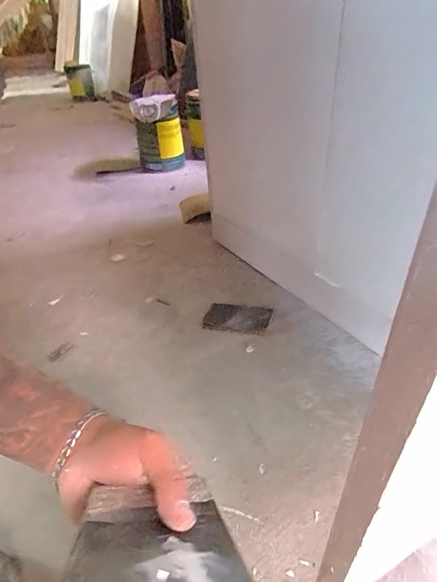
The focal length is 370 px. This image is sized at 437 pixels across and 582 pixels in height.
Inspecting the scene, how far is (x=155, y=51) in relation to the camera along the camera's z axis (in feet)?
7.879

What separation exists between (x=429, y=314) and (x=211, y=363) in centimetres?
47.2

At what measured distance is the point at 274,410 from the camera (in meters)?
0.470

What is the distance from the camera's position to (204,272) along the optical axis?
78.8 centimetres

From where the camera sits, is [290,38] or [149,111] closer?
[290,38]

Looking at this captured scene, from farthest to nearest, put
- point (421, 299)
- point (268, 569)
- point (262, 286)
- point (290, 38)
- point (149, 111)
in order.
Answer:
point (149, 111)
point (262, 286)
point (290, 38)
point (268, 569)
point (421, 299)

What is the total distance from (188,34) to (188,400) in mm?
2158

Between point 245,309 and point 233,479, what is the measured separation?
31.1cm

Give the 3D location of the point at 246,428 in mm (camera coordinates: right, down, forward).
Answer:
(36, 176, 452)

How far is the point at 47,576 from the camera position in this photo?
33.3 cm

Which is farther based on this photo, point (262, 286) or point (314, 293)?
point (262, 286)

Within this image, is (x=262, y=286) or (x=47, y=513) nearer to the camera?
(x=47, y=513)

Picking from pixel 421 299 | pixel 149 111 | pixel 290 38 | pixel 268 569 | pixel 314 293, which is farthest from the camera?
pixel 149 111

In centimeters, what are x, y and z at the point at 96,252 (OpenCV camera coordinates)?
(-28.6, -8.8, 89.5)

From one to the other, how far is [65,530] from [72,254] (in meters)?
0.639

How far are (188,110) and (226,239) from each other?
896 millimetres

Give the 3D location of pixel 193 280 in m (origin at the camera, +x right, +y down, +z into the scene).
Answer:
(-0.051, -0.018, 0.765)

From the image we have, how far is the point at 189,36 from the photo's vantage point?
2.053 m

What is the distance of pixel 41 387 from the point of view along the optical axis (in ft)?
1.011

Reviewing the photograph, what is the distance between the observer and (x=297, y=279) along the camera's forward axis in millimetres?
669

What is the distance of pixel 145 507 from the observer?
0.248m

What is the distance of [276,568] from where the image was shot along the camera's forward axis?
1.066ft

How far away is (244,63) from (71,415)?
550 mm
